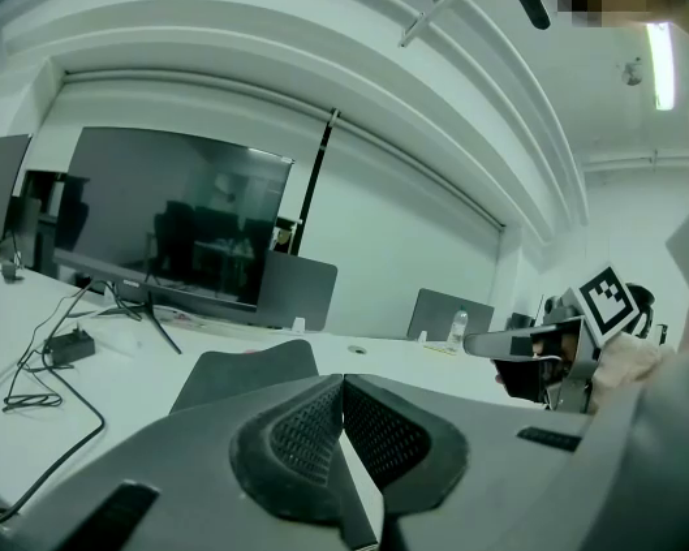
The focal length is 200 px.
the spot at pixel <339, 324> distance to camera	1.007m
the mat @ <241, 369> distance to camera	0.341m
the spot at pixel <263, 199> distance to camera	0.403m
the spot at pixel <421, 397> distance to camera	0.072m
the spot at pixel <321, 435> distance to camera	0.081m
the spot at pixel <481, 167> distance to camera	1.119m
